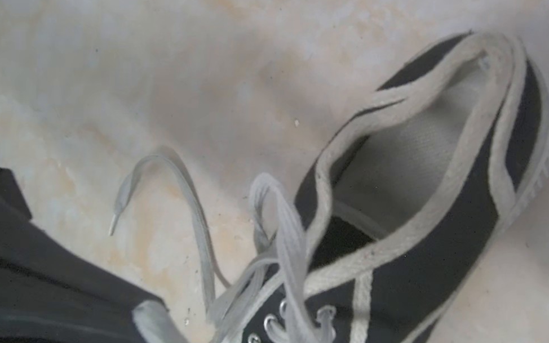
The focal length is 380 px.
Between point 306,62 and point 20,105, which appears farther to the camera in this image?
point 20,105

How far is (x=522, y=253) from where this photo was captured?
0.15m

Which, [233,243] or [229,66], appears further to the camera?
[229,66]

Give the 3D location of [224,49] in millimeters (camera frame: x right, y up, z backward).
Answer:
(-32, 78, -271)

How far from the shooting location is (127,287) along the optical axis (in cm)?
12.3

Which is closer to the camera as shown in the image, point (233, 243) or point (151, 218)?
point (233, 243)

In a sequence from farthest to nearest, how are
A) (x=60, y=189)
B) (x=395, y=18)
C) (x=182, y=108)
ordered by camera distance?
(x=60, y=189), (x=182, y=108), (x=395, y=18)

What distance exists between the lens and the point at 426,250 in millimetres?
119

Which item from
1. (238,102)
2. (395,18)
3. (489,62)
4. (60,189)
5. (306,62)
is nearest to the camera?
(489,62)

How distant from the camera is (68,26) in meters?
0.38

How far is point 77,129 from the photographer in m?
0.35

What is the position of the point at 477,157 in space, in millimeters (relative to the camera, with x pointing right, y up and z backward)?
(63, 4, -109)

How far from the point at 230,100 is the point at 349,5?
0.10 metres

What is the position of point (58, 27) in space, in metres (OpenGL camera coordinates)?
(-0.198, 0.126, -0.391)

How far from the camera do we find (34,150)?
1.259 feet

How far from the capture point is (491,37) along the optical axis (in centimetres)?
10.2

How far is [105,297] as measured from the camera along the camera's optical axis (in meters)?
0.12

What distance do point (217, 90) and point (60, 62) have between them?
0.20 m

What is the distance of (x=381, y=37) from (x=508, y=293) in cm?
13.9

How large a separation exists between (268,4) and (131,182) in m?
0.16

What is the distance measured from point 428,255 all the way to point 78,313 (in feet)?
0.34

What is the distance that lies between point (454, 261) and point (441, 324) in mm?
64

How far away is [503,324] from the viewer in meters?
0.16
